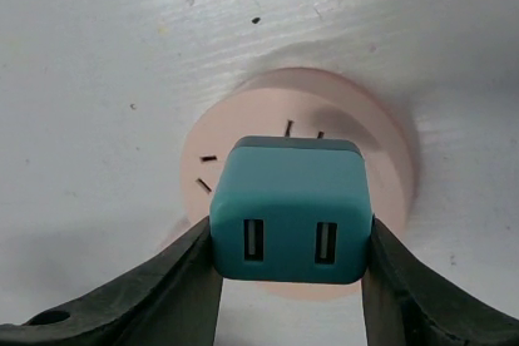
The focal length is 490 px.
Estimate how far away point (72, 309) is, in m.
0.083
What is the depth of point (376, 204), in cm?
19.7
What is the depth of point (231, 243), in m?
0.125
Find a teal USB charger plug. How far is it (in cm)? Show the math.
Pixel: (290, 206)
Endpoints: (211, 206), (371, 213)
Apparent size = sqrt((371 - 211)^2 + (213 - 206)^2) = 160 px
Physical size ≈ 4.0 cm
Depth = focal length * physical size / apparent size = 490 * 4.0 / 160 = 12.2 cm
